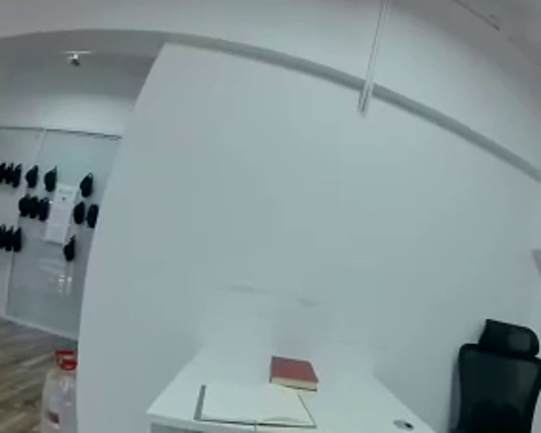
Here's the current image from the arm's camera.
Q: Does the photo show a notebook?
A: yep
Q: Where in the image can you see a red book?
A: [297, 375]
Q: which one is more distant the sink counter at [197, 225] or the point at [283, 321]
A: not in the image
